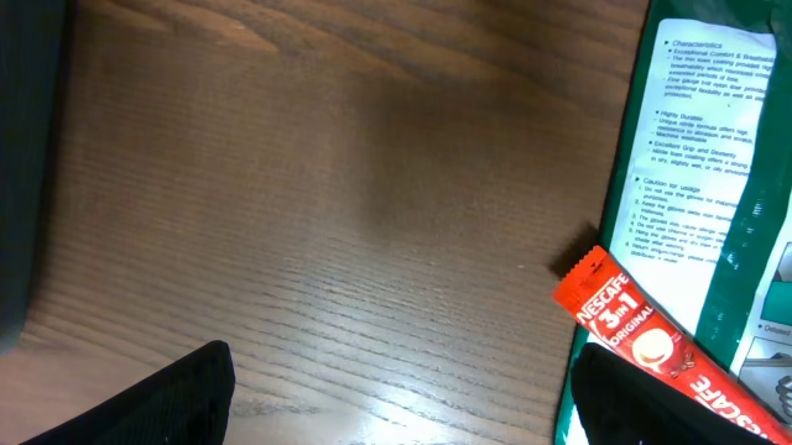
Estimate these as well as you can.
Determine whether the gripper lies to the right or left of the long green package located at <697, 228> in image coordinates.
left

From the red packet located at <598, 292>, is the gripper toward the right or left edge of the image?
left

